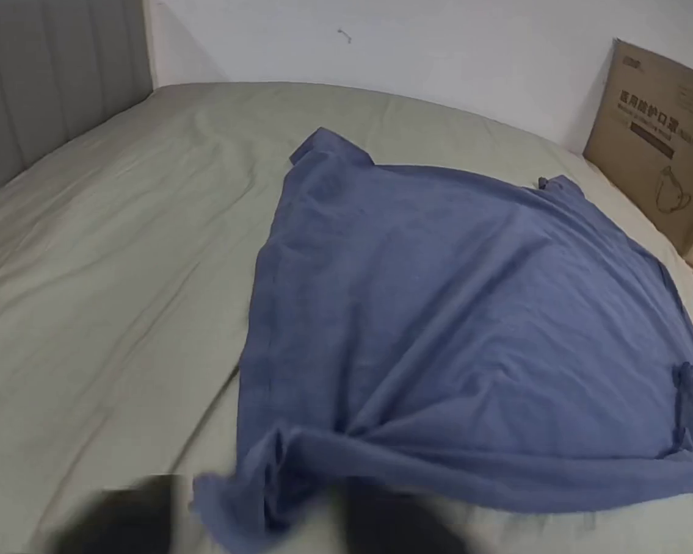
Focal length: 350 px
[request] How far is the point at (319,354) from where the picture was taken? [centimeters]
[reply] 21.5 cm
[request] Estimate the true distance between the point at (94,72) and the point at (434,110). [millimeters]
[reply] 853 mm
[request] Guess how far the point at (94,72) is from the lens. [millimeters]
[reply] 559 mm
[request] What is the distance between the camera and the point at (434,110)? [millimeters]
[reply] 901 mm
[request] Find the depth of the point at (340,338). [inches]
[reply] 9.0 in
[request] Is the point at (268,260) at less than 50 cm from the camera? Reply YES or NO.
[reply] YES
